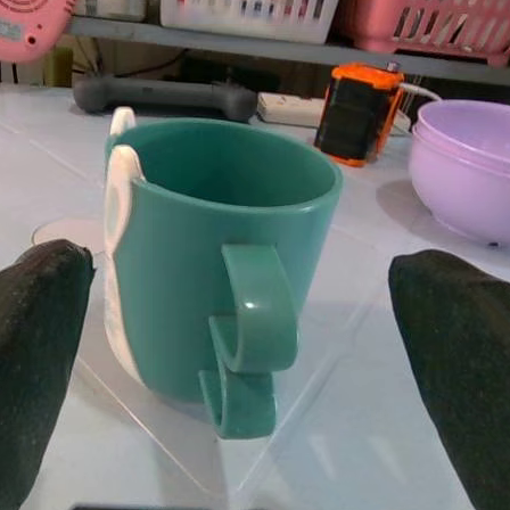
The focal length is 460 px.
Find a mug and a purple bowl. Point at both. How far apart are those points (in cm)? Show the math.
Mug: pixel (216, 230), depth ≈ 13.0 cm
Purple bowl: pixel (484, 179), depth ≈ 30.6 cm
Offset in the image plane ≈ 19.0 cm
Depth offset = 30.6 - 13.0 = 17.6 cm
Straight-line distance = sqrt(offset in the image plane^2 + depth offset^2) = sqrt(19.0^2 + 17.6^2) = 25.9 cm
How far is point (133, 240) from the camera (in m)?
0.144
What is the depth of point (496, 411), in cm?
6.7
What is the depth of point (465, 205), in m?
0.327
